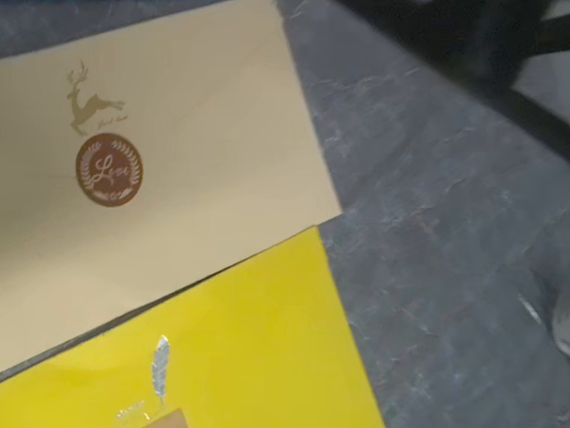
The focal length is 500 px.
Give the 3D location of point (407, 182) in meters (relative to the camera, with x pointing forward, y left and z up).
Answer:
(0.310, -0.060, 0.016)

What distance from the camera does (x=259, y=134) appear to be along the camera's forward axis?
0.254 metres

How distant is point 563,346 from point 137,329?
271 mm

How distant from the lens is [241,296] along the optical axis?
23.9 cm

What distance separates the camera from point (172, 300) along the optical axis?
218 millimetres

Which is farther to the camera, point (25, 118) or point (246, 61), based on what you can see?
point (246, 61)

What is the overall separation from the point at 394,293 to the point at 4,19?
0.755 feet

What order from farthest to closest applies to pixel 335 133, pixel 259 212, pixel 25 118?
pixel 335 133
pixel 259 212
pixel 25 118

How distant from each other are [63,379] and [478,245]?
246mm

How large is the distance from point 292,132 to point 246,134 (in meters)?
0.027

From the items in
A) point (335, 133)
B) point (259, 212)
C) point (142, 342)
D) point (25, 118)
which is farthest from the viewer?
point (335, 133)

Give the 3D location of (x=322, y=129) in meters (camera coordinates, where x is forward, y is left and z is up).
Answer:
(0.278, -0.016, 0.040)

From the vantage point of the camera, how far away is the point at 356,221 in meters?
0.286

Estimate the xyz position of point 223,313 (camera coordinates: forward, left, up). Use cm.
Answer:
(23.3, 2.8, -4.2)

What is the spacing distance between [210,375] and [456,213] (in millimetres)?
173

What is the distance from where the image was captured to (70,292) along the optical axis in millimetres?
191

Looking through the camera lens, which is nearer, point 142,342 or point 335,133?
point 142,342

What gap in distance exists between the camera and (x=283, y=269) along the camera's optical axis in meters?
0.255

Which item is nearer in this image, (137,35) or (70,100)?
(70,100)

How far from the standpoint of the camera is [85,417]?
19.0 cm

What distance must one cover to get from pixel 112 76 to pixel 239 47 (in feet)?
0.225

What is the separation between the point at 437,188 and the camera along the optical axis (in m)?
0.323

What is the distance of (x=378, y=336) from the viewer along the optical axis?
28.7cm
